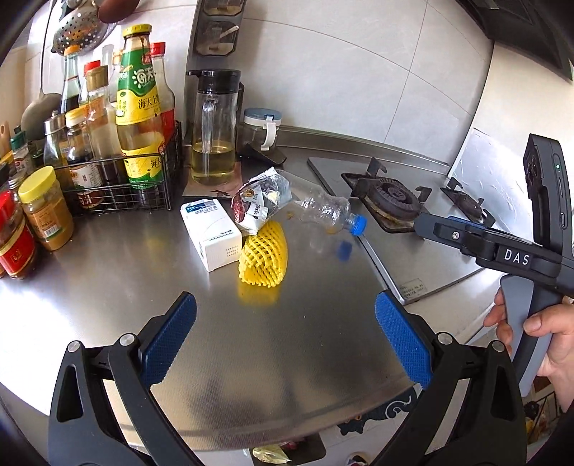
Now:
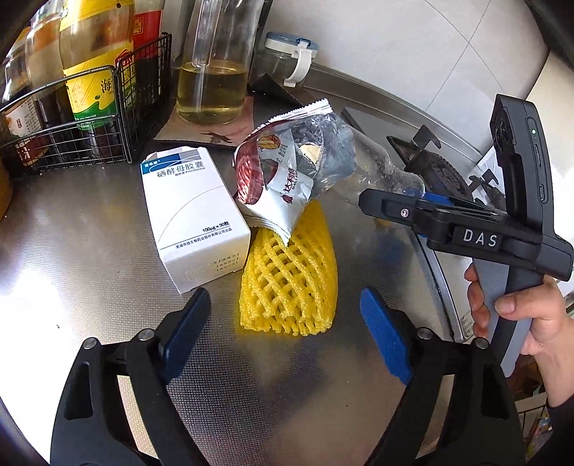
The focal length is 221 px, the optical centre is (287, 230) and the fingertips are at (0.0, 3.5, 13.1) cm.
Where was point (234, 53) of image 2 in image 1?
[224, 134]
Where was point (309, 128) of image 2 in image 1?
[269, 182]
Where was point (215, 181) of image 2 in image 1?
[223, 214]
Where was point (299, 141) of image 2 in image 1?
[265, 190]
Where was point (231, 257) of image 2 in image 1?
[234, 247]
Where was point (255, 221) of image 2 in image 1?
[244, 230]
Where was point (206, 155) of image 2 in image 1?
[218, 203]
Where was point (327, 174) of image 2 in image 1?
[281, 205]
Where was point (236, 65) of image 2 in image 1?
[226, 143]
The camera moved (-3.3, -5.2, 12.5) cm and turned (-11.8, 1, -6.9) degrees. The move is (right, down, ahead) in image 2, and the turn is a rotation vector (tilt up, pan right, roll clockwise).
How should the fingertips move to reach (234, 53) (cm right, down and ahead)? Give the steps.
Same point in image 1: (224, 134)
Lens distortion: too large to triangulate
Estimated depth: about 15.3 cm
Right of the camera: about -5.0 cm
Down from the camera: about -16.7 cm
Offset = (right, down, depth) - fingertips = (-5.0, -16.7, 15.3) - (0.0, 3.5, 13.1) = (-5.0, -20.2, 2.2) cm
Would the fingertips close on that exact spot? no
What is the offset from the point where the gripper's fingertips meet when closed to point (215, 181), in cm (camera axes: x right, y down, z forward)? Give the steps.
Same point in image 1: (223, 214)
Lens distortion: small
Without the rotation = (223, 214) rotated by (11.8, -1, 6.9) degrees = (221, 158)
Shift in y = 158 - 181 = -23 px
Pixels from centre = 158 - 230 = -72 px
Depth = (focal length * move down - pixels from centre * move ahead) / shift = (221 * (-5.2) - (-72) * 12.5) / (-23) = (-1149.2 - (-900)) / (-23) = -249.2 / (-23) = 10.8 cm
Right of the camera: about -3.8 cm
Down from the camera: about -2.6 cm
Offset = (right, down, depth) - fingertips = (-3.8, -2.6, 10.8) - (0.0, 3.5, 13.1) = (-3.8, -6.1, -2.3) cm
Would the fingertips close on that exact spot? no
